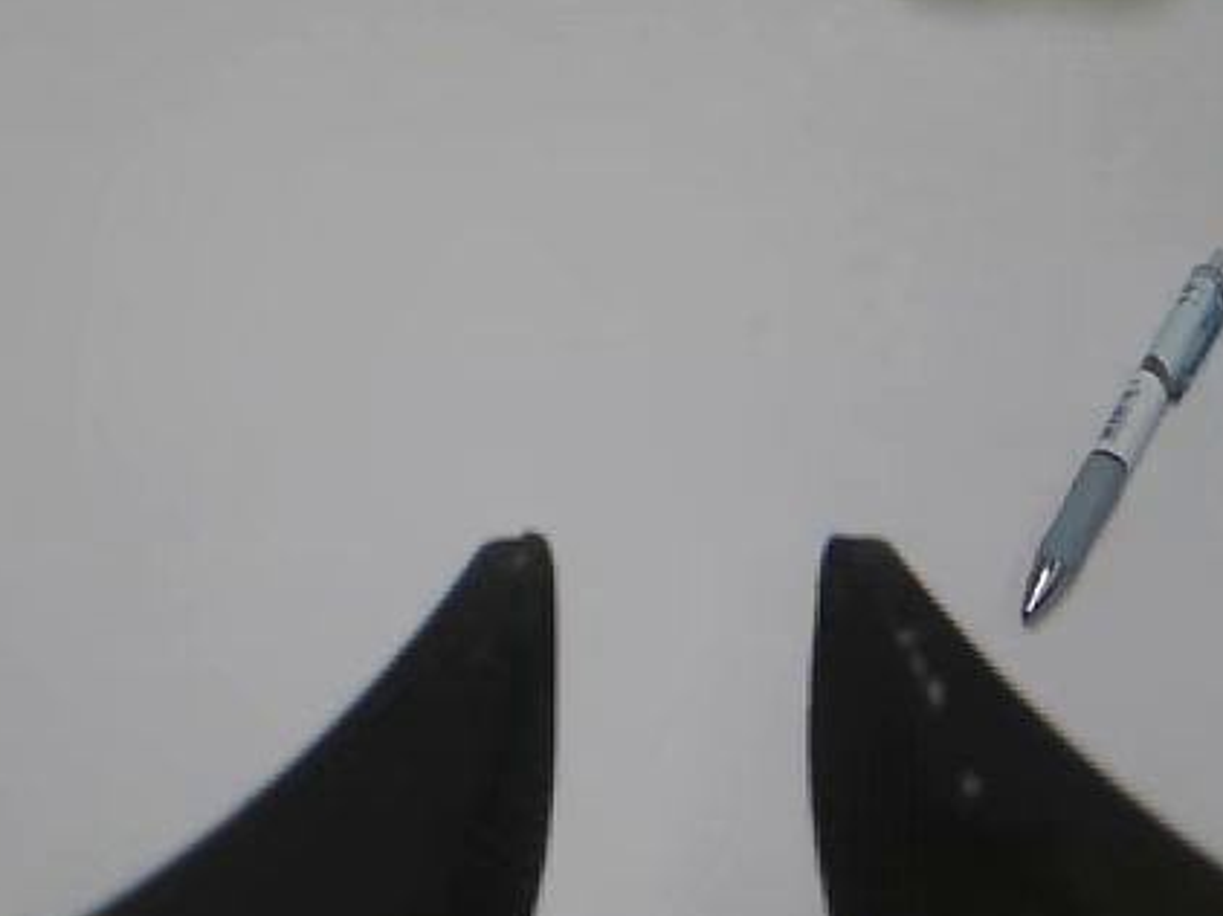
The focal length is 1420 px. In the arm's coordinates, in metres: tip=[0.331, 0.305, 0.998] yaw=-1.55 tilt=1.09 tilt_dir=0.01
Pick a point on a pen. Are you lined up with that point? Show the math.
Pen: pixel (1134, 433)
Going straight down, the gripper lands: below the picture
Offset right in the picture ≈ 0.139 m
Offset up in the picture ≈ 0.177 m
Picture right, in the arm's axes = (cos(yaw), sin(yaw)) = (cos(-1.55), sin(-1.55)) = (0.021, -1.000)
Picture up, in the arm's axes = (-sin(yaw), cos(yaw)) = (1.000, 0.021)
Move = offset right × picture right + offset up × picture up = 0.139 × (0.021, -1.000) + 0.177 × (1.000, 0.021) = (0.180, -0.135) m
New position = tip + move = (0.331, 0.305) + (0.180, -0.135) = (0.511, 0.170) m
Distance to move = √(0.180² + (-0.135)²) = 0.225 m
Lined up (within 0.02 m)? 0.225 ≥ 0.02, so no
